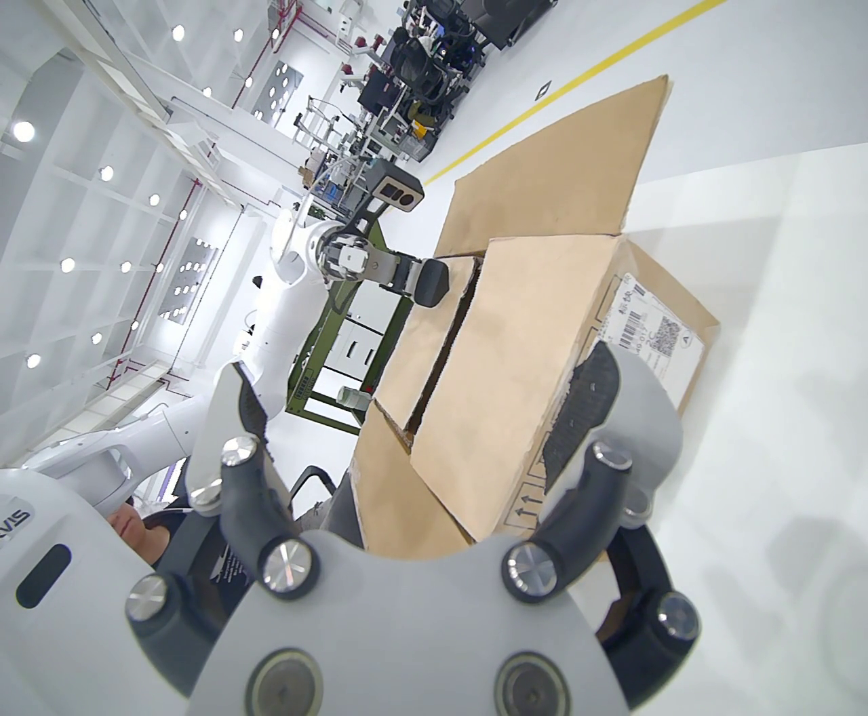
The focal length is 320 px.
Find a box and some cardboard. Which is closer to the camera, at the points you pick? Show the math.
Box: at (544, 276), depth ≈ 24.8 cm
Cardboard: at (408, 371), depth ≈ 41.4 cm
Compare the depths: 24.8 < 41.4
Answer: box
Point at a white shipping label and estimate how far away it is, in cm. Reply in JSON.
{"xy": [637, 324], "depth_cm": 22.3}
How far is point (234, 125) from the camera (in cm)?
490.9
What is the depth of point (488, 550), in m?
0.061
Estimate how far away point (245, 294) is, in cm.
613.7
